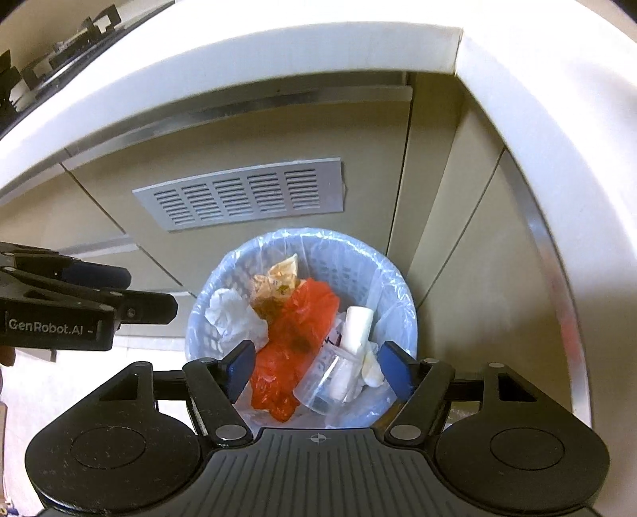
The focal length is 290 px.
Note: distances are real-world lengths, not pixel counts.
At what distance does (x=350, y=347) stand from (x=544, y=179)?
0.27m

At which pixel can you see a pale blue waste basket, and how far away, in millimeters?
(382,274), 319 millimeters

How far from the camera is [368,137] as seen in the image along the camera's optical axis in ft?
0.78

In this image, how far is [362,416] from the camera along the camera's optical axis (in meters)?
0.25

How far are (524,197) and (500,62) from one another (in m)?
0.08

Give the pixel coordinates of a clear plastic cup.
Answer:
(327, 377)

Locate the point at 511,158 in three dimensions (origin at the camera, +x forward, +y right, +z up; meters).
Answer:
(0.146, 0.123, 0.073)

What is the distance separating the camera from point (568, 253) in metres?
0.09

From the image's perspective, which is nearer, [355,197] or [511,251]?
[511,251]

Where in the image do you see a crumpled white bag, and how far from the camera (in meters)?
(235, 313), 0.322 meters

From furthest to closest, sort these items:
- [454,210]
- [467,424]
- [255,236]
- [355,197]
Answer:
[255,236]
[355,197]
[454,210]
[467,424]

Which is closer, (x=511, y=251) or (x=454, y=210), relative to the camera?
(x=511, y=251)

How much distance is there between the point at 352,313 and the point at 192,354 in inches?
7.30

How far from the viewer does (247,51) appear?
14.4 centimetres

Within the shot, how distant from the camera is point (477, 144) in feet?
0.63

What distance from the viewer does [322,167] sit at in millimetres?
270

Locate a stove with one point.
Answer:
(59, 55)

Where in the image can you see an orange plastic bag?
(294, 341)

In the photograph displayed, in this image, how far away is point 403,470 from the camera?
4.3 cm

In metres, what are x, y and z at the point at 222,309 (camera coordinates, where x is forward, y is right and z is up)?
(0.328, -0.106, -0.039)

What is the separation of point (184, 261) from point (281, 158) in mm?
247

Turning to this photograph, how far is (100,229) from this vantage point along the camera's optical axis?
32.7 centimetres

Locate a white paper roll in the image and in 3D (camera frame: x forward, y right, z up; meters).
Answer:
(356, 325), at (0.333, 0.047, -0.058)
